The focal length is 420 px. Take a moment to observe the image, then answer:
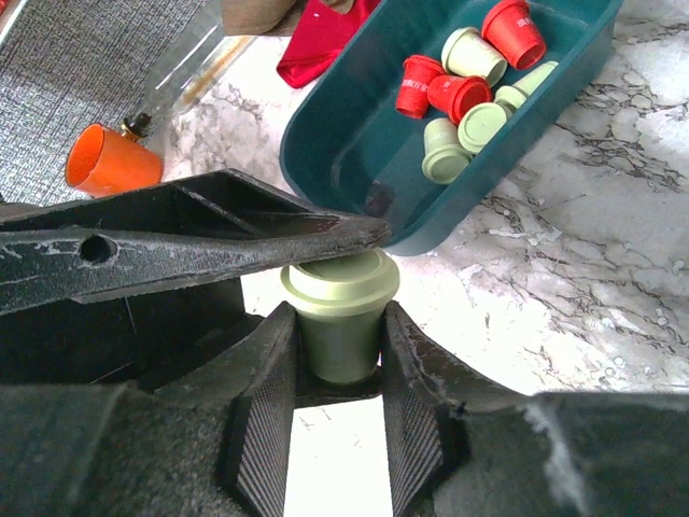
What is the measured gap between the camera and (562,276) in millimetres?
269

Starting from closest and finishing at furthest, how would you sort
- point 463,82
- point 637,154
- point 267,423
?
point 267,423, point 637,154, point 463,82

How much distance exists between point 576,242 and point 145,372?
25.5 cm

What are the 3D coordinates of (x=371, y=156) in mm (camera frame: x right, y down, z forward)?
(22, -92, 375)

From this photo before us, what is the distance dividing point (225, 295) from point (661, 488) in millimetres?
168

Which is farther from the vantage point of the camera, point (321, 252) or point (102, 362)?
point (102, 362)

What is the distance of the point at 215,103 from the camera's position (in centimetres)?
53.9

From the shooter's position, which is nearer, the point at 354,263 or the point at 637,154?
the point at 354,263

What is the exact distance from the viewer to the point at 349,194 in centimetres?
37.9

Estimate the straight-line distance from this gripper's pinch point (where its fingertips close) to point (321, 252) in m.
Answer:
0.035

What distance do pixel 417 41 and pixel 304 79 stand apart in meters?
0.134

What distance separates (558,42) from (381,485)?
13.61 inches

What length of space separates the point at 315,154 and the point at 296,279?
271 millimetres

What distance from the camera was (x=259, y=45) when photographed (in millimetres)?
516

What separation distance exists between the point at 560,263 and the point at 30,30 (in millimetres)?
646

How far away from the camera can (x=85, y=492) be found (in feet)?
0.101

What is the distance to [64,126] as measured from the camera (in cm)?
59.5

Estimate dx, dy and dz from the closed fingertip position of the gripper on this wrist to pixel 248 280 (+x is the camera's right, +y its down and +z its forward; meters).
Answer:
(-0.093, 0.002, 0.276)

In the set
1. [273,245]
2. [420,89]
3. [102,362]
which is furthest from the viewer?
[420,89]

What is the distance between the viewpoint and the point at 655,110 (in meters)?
0.265

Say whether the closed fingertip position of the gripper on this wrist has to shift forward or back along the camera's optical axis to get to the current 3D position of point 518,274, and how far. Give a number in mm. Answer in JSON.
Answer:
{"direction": "forward", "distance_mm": 136}

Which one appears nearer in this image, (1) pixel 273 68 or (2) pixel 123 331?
(2) pixel 123 331

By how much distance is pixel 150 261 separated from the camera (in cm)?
11.5

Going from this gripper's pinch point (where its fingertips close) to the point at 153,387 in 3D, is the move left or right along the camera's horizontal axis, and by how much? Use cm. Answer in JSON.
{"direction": "left", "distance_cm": 5.7}

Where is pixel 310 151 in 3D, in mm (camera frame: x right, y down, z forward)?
(-32, -95, 368)

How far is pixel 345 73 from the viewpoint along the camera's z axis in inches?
13.61

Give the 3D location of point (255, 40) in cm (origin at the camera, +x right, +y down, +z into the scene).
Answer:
(-11.4, -27.5, 52.4)
